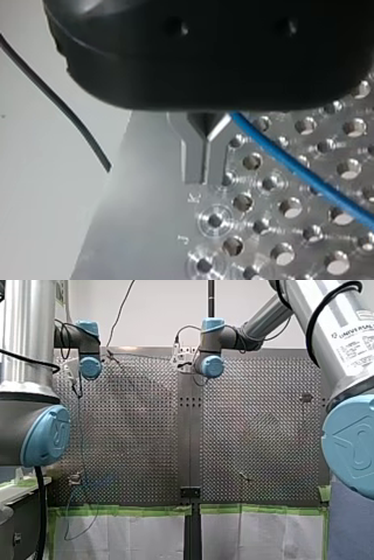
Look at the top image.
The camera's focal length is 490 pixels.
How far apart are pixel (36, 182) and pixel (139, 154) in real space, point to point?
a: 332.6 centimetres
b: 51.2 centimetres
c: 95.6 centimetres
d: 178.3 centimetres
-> c
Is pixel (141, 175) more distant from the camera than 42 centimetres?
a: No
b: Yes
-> a
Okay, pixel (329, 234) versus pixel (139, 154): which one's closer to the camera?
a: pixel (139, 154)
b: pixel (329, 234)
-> b
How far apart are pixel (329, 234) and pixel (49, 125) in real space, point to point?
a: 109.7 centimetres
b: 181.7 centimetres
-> a
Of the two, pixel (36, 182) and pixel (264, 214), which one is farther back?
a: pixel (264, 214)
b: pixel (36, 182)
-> b
